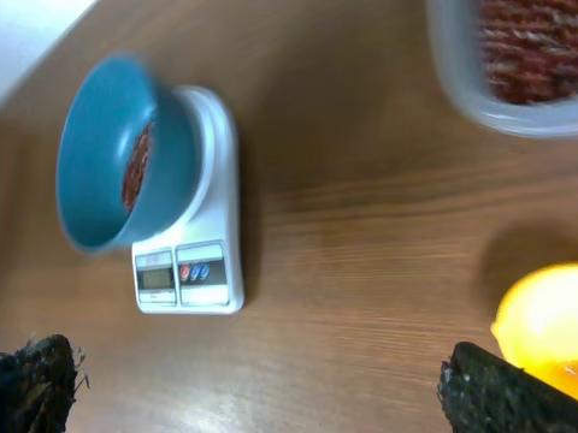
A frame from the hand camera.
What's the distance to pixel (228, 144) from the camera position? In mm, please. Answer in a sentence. Pixel (228, 144) sits about 347 millimetres away.
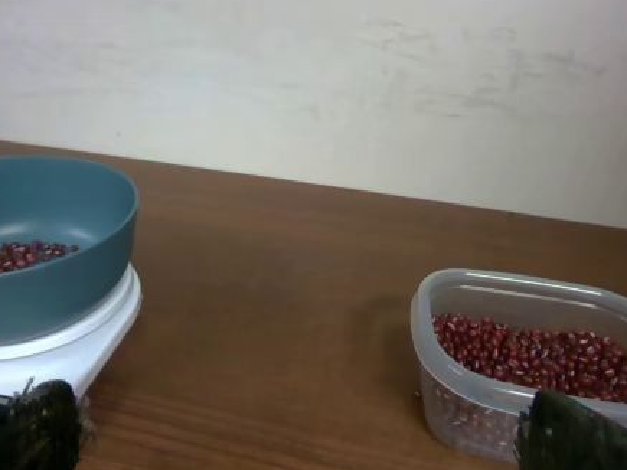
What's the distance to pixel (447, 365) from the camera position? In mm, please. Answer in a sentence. Pixel (447, 365) sits about 250 millimetres away.
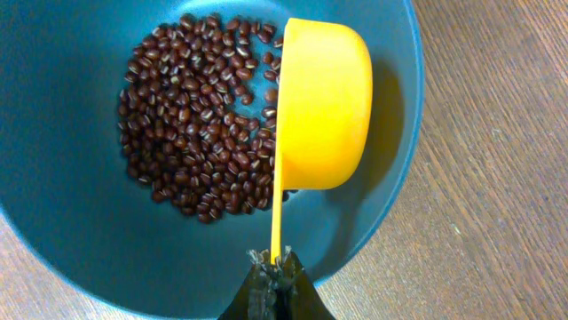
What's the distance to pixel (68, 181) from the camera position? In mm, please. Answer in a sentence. Pixel (68, 181) sits about 141 millimetres away.
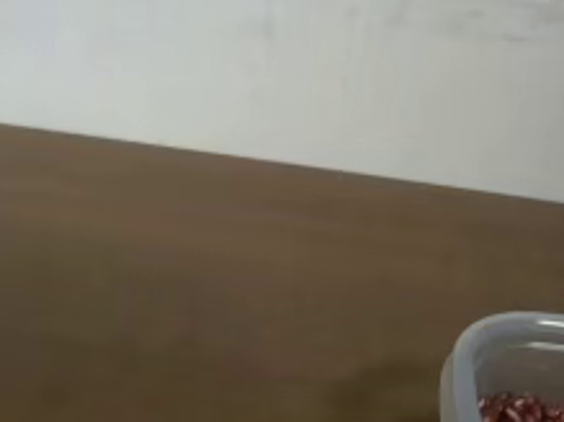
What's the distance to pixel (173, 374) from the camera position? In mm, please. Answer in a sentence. Pixel (173, 374) sits about 396 millimetres away.
